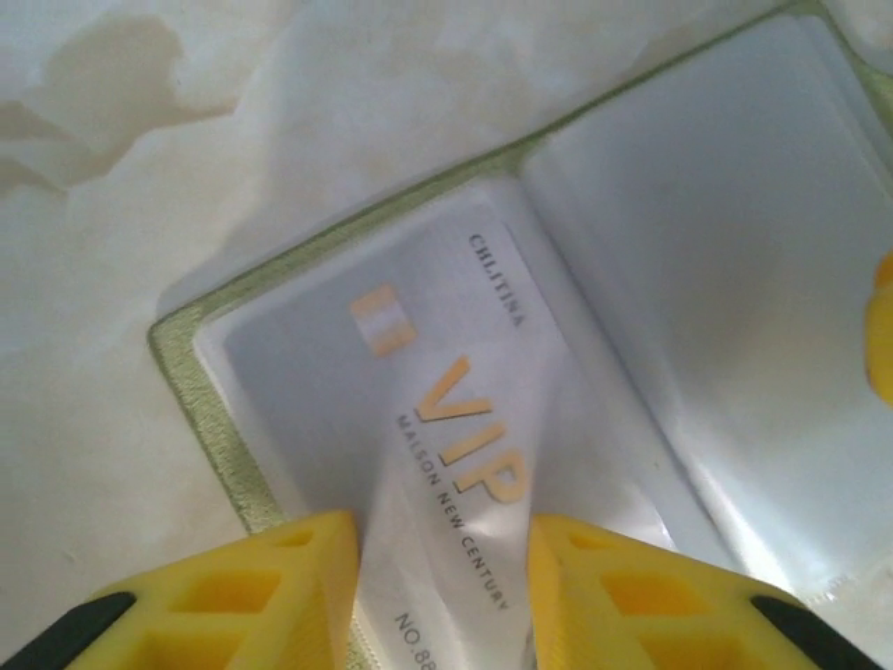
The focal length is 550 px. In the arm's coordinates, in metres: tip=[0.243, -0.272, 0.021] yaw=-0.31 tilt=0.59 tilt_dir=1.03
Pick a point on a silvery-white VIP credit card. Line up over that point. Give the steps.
Silvery-white VIP credit card: at (401, 387)
Where the gripper would land: (439, 536)
Gap right in the image ≈ -0.007 m
Gap up in the image ≈ 0.026 m
Image right, in the arm's axes = (cos(yaw), sin(yaw)) = (cos(-0.31), sin(-0.31)) = (0.952, -0.305)
Image up, in the arm's axes = (-sin(yaw), cos(yaw)) = (0.305, 0.952)
Move = gap right × image right + gap up × image up = -0.007 × (0.952, -0.305) + 0.026 × (0.305, 0.952) = (0.001, 0.027) m
New position = tip + move = (0.243, -0.272) + (0.001, 0.027) = (0.244, -0.245) m
Distance to move = √(0.001² + 0.027²) = 0.027 m
Lined up before the move (within 0.02 m)? 0.027 ≥ 0.02, so no
